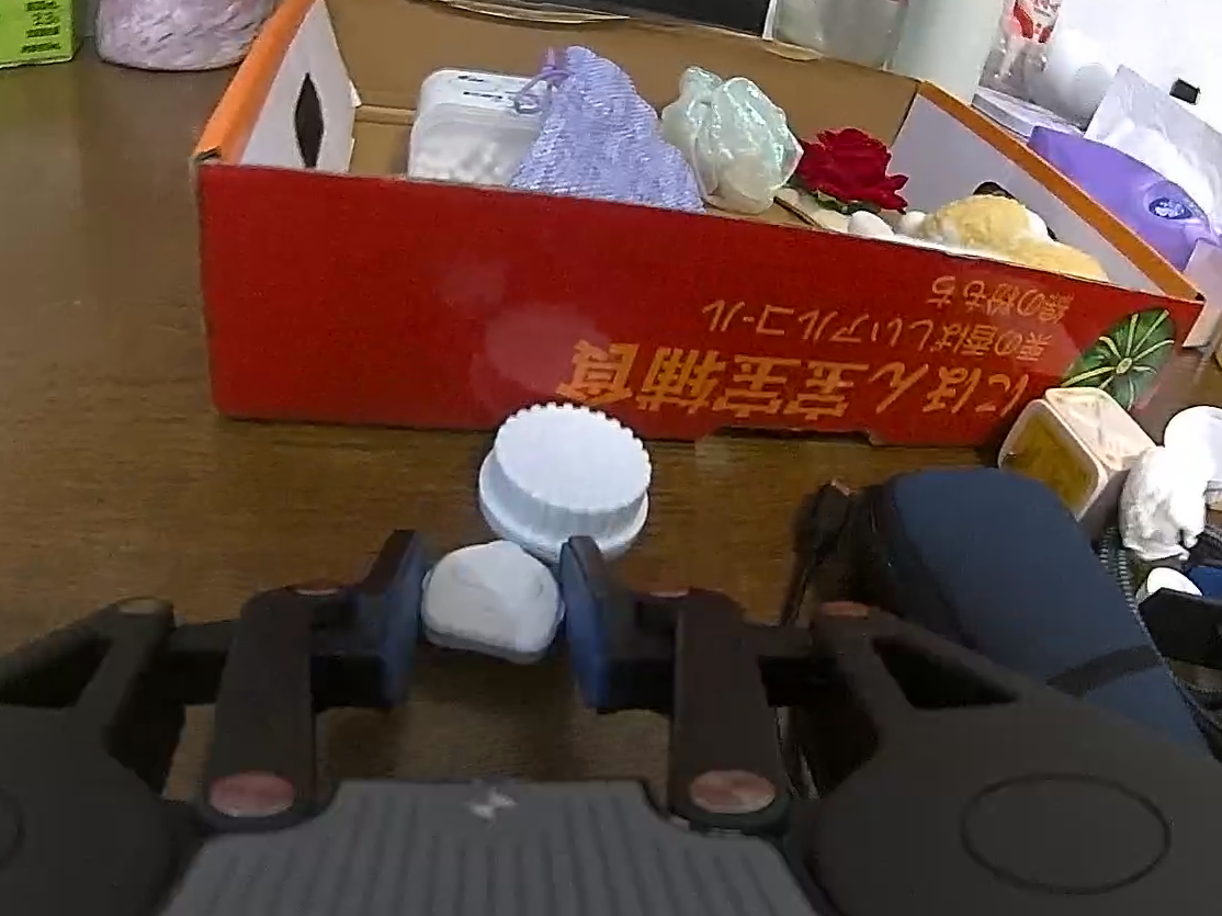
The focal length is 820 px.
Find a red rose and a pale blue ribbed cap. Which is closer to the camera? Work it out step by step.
Red rose: pixel (847, 167), depth ≈ 34.9 cm
Pale blue ribbed cap: pixel (566, 487), depth ≈ 17.6 cm
Compare the depths: 17.6 < 34.9
Answer: pale blue ribbed cap
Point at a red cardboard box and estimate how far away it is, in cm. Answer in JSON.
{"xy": [457, 301], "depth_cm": 17.6}
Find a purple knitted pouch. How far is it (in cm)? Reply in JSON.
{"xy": [602, 136], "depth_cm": 27.7}
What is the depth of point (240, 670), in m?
0.08
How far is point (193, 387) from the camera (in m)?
0.21
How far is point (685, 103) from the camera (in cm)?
33.9
